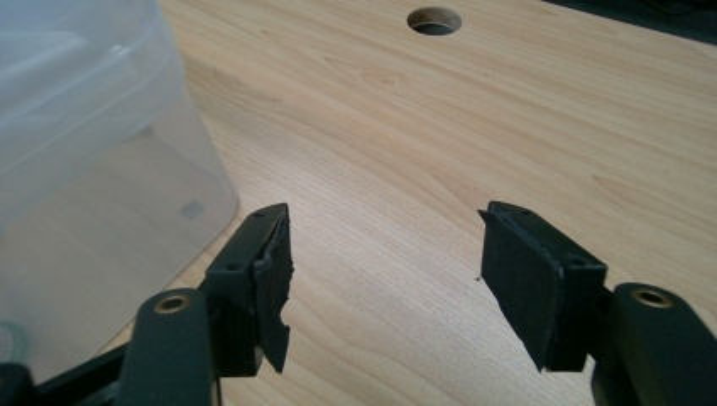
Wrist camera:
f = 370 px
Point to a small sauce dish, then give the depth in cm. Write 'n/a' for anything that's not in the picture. n/a
